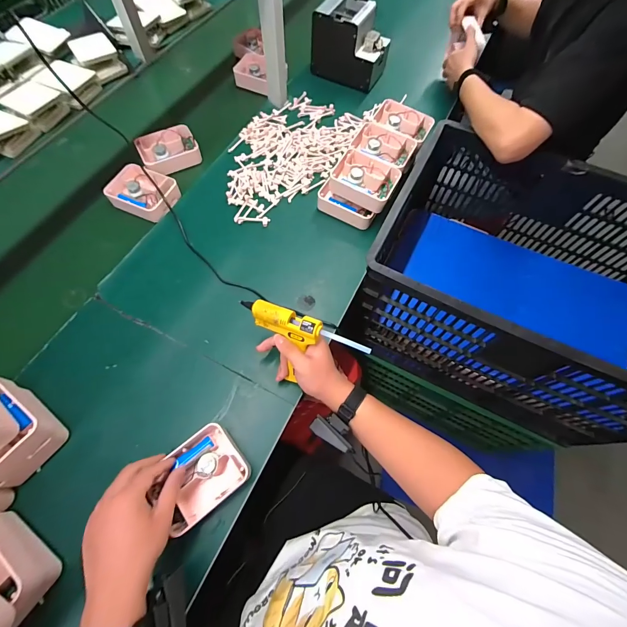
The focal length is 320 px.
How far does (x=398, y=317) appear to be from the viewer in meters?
0.700

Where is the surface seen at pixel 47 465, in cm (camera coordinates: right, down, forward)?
(-40.7, 23.3, 49.4)

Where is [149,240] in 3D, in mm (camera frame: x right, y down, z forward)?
(-330, -147, 648)

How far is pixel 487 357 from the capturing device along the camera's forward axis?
0.657 meters

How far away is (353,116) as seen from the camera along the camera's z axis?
0.844 metres

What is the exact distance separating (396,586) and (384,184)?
0.652m

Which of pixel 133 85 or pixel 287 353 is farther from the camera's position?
pixel 133 85

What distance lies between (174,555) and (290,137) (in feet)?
2.792

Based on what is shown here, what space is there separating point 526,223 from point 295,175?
2.082 feet

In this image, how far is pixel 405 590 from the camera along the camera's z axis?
0.905 feet

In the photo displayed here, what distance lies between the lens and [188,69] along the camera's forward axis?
1111 mm

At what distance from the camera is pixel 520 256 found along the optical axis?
93.4 cm

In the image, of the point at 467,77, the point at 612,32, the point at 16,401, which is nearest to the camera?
the point at 16,401

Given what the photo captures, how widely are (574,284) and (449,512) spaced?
797mm

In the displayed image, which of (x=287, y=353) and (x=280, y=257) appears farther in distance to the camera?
(x=280, y=257)

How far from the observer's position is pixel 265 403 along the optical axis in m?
0.551

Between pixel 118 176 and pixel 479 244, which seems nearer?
pixel 118 176

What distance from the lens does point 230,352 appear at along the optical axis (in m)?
0.589

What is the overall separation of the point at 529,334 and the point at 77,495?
75.6 centimetres

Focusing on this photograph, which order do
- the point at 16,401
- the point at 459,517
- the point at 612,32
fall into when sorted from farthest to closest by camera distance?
the point at 612,32 > the point at 16,401 > the point at 459,517

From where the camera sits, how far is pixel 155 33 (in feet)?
3.118

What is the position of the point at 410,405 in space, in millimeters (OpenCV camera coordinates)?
(351, 331, 1165)

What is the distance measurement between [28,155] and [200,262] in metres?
0.576
